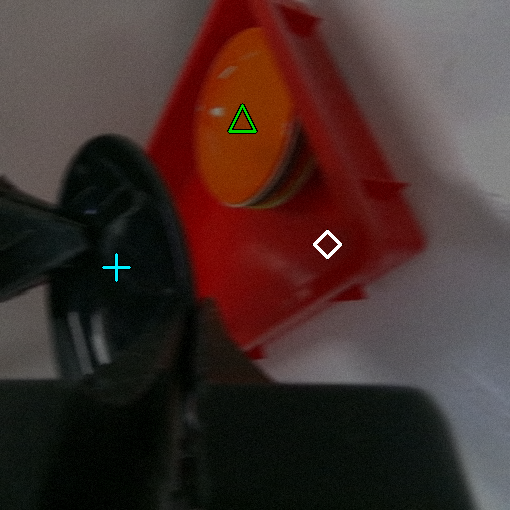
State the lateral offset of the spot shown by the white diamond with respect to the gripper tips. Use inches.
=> 4.1 to the right
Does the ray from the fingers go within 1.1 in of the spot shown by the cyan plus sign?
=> no
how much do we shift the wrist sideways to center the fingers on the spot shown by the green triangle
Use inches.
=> 1.3 to the right
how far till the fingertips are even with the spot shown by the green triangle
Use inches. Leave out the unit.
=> 10.0
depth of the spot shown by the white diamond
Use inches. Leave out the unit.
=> 13.7
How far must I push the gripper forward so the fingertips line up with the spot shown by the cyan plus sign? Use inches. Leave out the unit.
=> 1.6
